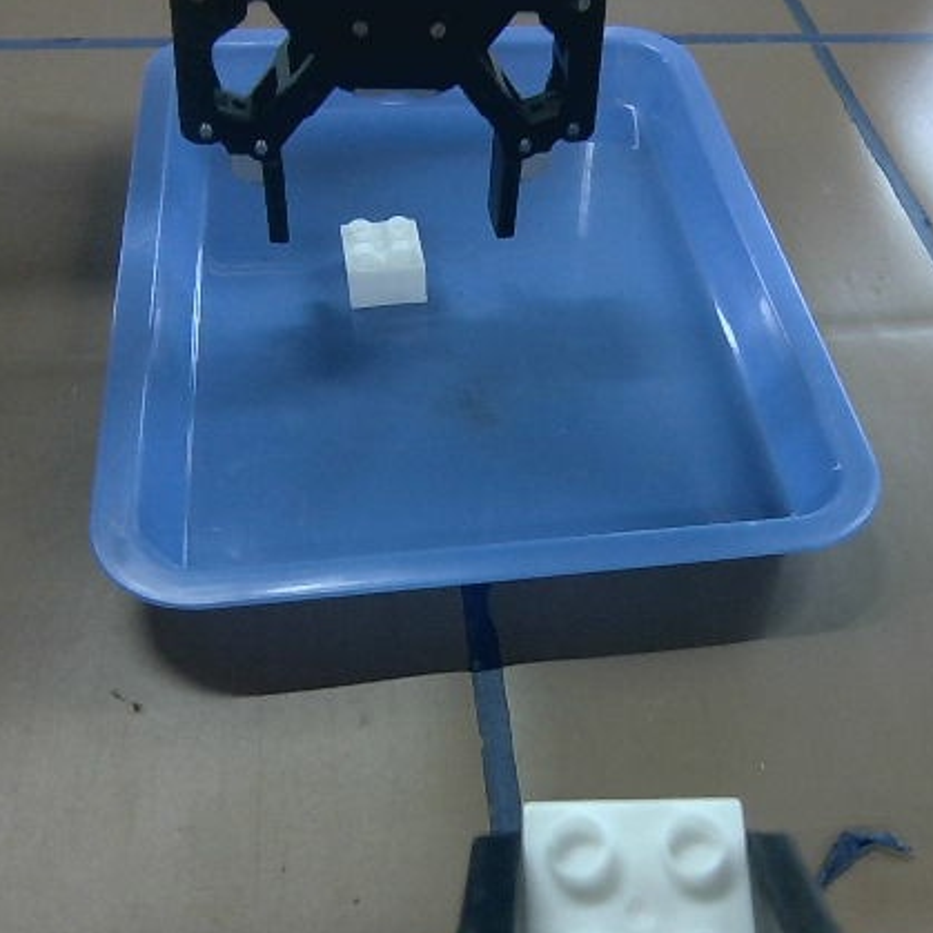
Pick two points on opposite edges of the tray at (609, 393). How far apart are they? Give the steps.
Actual span ~ 26.3 cm
Edges: (114, 331), (803, 300)
Span in pixels = sqrt((803 - 114)**2 + (331 - 300)**2) = 690 px
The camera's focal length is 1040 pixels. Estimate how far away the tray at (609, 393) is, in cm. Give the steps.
Depth = focal length * actual span / span in pixels = 1040 * 26.3 / 690 = 39.6 cm
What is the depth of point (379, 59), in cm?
33.5
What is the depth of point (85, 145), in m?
0.497
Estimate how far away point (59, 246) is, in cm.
45.3
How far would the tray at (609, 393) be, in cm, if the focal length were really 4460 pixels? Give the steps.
Depth = focal length * actual span / span in pixels = 4460 * 26.3 / 690 = 170.0 cm
